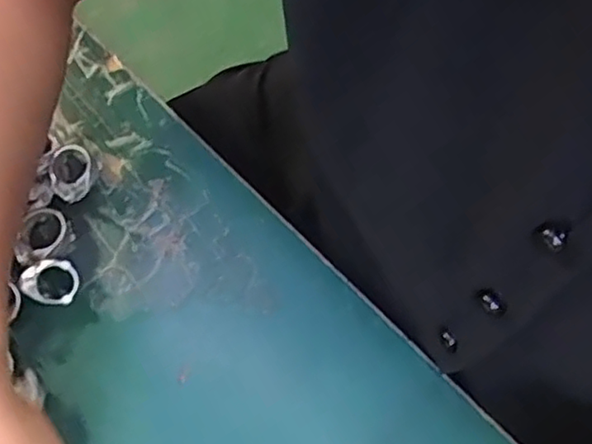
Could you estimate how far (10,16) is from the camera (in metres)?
0.26

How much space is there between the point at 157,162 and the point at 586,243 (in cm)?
23.4

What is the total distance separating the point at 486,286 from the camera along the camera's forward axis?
9.62 inches

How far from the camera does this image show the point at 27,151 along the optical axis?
0.27 meters

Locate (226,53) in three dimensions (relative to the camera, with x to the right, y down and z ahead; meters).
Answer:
(-0.059, -0.142, 0.535)

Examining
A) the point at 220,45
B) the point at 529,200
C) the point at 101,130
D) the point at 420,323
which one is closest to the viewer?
the point at 529,200

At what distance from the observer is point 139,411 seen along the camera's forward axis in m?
0.32

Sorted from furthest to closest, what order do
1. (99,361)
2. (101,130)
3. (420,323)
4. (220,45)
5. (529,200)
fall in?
1. (220,45)
2. (101,130)
3. (99,361)
4. (420,323)
5. (529,200)

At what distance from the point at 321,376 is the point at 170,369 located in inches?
3.07

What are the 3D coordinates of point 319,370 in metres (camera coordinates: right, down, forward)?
(0.012, 0.077, 0.327)

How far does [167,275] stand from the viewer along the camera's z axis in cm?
33.9

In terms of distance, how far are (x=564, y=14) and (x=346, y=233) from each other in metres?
0.14

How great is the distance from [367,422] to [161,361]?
11.0 centimetres

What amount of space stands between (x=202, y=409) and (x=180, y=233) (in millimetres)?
94

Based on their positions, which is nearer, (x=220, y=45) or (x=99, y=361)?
(x=99, y=361)

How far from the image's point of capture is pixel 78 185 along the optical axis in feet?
1.13

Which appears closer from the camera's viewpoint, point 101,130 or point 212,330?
point 212,330

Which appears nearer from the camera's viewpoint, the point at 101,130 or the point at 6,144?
the point at 6,144

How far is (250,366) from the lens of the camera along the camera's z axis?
1.073ft

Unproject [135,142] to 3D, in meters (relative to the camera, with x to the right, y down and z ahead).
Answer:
(-0.092, -0.046, 0.363)

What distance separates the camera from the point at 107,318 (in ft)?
1.10

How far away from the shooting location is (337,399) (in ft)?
1.06

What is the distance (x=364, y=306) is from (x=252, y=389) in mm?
72
